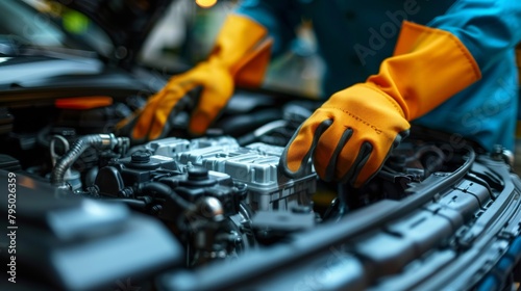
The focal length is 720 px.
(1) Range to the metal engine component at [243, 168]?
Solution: 769mm
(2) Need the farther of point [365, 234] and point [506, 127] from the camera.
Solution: Point [506, 127]
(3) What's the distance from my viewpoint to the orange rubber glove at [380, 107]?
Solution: 784mm
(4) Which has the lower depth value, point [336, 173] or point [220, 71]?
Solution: Point [336, 173]
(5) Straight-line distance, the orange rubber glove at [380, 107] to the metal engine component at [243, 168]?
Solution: 165mm
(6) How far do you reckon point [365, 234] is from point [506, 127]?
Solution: 526mm
